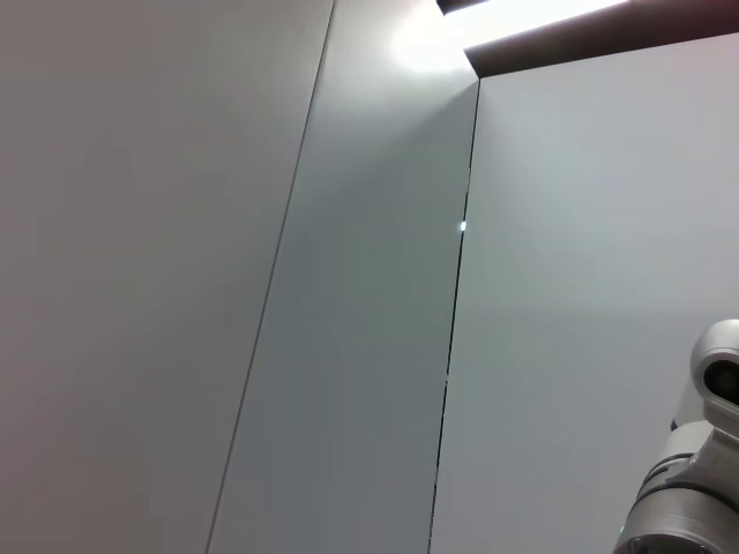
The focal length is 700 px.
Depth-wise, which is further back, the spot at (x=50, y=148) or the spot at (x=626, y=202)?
Comparing the spot at (x=626, y=202) and the spot at (x=50, y=148), the more distant object is the spot at (x=626, y=202).
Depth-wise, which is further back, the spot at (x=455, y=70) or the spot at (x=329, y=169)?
Comparing the spot at (x=329, y=169) and the spot at (x=455, y=70), the more distant object is the spot at (x=455, y=70).
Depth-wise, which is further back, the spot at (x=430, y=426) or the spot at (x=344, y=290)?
Comparing the spot at (x=344, y=290) and the spot at (x=430, y=426), the more distant object is the spot at (x=430, y=426).
